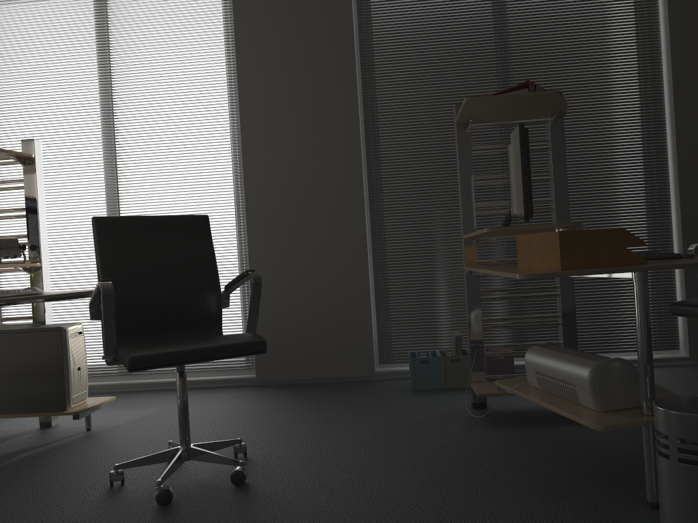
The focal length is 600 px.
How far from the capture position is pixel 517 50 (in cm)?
398

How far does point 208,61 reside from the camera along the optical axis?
163 inches

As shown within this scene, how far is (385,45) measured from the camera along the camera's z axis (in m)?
4.04

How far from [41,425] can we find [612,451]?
112 inches

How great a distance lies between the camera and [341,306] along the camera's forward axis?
13.1ft

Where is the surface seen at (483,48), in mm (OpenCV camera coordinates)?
(890, -1408, 3995)

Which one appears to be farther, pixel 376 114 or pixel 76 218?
pixel 76 218

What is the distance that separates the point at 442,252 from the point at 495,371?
0.86m

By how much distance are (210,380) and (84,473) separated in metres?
1.62

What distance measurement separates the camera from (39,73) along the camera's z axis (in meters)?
4.24

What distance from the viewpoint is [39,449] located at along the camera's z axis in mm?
2859

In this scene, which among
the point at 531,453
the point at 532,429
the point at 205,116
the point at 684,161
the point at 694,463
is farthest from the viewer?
the point at 205,116

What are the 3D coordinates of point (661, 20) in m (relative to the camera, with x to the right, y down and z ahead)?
(2.03, -1.57, 3.93)

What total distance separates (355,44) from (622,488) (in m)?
3.20

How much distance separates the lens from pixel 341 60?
13.1 ft

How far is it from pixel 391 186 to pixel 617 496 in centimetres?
253

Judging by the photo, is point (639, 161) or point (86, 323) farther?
point (86, 323)

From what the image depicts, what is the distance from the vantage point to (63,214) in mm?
4218

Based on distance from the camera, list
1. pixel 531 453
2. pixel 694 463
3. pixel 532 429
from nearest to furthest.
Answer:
pixel 694 463 → pixel 531 453 → pixel 532 429

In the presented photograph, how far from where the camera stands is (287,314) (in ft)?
13.2

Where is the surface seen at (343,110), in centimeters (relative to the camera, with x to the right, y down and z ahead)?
(-4, -100, 400)

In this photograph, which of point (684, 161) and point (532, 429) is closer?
point (532, 429)

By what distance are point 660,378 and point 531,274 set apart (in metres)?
2.31
